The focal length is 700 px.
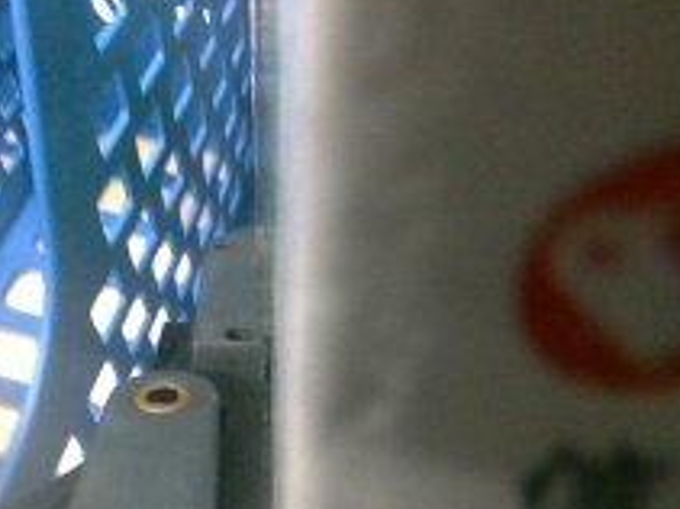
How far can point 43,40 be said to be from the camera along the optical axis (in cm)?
9.6

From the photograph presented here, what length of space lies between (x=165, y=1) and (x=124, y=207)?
4.2 cm

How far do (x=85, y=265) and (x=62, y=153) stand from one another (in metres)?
0.02

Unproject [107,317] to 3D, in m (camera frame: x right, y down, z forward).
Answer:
(-0.047, 0.013, 0.137)

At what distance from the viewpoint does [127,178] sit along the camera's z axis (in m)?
0.14

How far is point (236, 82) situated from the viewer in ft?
0.65

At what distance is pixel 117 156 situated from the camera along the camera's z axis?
128 mm

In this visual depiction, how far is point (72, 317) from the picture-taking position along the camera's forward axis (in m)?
0.11

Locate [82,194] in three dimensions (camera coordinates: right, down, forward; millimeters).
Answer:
(-43, -10, 112)

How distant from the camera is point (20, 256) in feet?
0.79

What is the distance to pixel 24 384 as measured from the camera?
8.37 inches

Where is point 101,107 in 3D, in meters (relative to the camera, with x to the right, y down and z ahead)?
(-0.041, -0.025, 0.116)

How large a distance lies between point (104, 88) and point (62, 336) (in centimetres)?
4.3

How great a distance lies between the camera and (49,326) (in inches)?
4.03

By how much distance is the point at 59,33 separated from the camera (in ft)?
0.33
